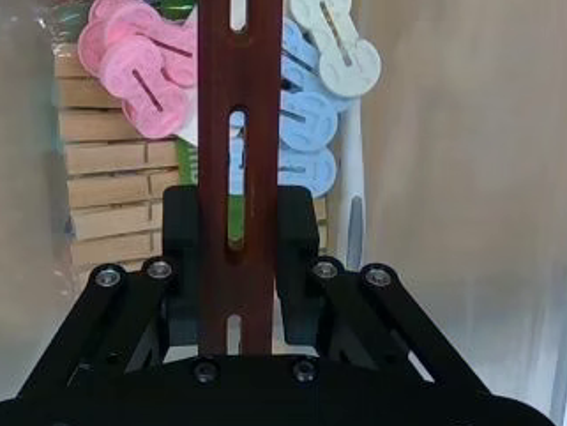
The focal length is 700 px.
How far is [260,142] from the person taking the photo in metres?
0.164

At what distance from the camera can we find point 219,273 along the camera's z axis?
0.171m

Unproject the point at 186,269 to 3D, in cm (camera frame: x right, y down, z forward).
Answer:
(-2.3, 1.3, 16.1)

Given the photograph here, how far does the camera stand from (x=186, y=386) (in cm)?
12.2

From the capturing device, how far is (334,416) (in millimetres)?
119

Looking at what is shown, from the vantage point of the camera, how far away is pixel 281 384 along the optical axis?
0.124 m

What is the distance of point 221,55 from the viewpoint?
155 millimetres

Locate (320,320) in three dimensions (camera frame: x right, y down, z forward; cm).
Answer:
(0.8, 2.4, 16.0)

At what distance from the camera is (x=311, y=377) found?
0.415 feet

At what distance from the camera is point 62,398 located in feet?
0.385

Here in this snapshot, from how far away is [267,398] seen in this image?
121mm
